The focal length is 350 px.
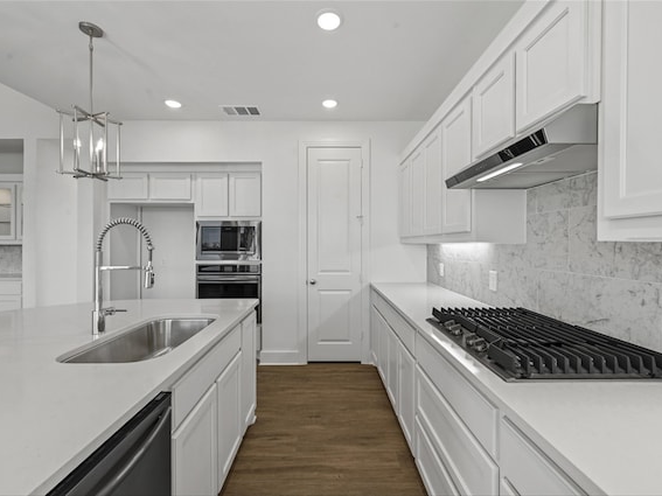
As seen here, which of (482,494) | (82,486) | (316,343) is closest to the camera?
(82,486)

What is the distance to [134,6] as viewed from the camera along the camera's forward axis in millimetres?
2120

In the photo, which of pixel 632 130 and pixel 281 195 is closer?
pixel 632 130

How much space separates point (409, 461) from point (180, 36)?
318cm

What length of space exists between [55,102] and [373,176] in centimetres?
338

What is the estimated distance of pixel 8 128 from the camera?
3.98 m

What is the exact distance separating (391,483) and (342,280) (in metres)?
2.26

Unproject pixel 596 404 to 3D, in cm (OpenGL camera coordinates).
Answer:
(72, -43, -97)

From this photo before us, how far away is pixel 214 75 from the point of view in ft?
9.76

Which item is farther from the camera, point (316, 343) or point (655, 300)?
point (316, 343)

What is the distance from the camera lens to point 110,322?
1.90 m

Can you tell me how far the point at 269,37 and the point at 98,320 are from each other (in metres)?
2.05

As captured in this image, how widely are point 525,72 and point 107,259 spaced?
14.7ft

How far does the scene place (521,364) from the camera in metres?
1.15

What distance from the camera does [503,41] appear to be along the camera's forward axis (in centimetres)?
159

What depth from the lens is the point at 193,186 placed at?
13.8 ft

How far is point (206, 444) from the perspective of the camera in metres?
1.57

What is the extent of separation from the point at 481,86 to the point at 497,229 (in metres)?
0.82

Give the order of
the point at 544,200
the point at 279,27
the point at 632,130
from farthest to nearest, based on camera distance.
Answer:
the point at 279,27
the point at 544,200
the point at 632,130

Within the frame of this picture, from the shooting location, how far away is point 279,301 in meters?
4.09

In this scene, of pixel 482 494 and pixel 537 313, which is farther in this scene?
pixel 537 313

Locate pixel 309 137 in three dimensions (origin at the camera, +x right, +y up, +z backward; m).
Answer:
(-0.24, 1.27, -4.07)

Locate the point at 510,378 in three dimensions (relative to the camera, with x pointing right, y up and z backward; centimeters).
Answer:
(57, -42, -113)
